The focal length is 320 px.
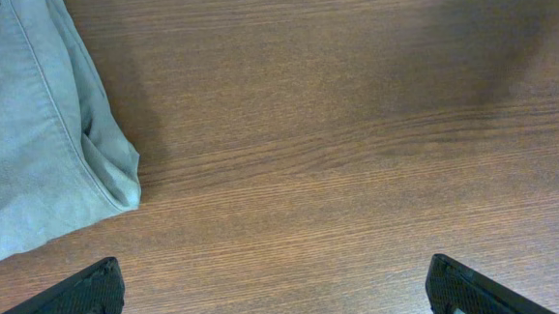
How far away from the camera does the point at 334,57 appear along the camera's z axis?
334 millimetres

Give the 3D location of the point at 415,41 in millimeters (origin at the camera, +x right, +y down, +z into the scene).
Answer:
(148, -127, 343)

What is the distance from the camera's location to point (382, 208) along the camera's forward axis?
0.951 feet

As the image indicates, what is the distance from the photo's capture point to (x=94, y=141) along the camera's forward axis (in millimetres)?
252

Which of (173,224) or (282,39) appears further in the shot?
(282,39)

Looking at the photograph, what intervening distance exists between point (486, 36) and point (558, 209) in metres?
0.195

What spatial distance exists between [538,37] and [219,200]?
0.391 metres

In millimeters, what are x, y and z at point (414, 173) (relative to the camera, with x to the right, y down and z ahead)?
(129, 16, 300)

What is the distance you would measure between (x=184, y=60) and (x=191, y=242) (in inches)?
7.31

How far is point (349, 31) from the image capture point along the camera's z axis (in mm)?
344

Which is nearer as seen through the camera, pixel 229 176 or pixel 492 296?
pixel 492 296

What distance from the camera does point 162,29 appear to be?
0.338 metres

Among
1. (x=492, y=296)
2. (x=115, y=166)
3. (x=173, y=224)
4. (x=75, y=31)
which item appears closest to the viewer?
(x=492, y=296)

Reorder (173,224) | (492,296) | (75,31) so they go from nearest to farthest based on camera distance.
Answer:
(492,296) < (173,224) < (75,31)

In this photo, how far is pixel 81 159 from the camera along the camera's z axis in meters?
0.231

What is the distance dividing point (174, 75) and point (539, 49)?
0.396 meters

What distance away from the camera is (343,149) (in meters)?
0.305

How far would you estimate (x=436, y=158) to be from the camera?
1.002 feet

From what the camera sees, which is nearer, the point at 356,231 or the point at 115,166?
the point at 115,166

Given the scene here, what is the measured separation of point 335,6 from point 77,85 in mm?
273

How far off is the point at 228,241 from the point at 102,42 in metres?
0.248

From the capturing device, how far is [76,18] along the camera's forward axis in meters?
0.339

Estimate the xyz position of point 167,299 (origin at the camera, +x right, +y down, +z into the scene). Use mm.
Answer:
(-94, 120, 261)
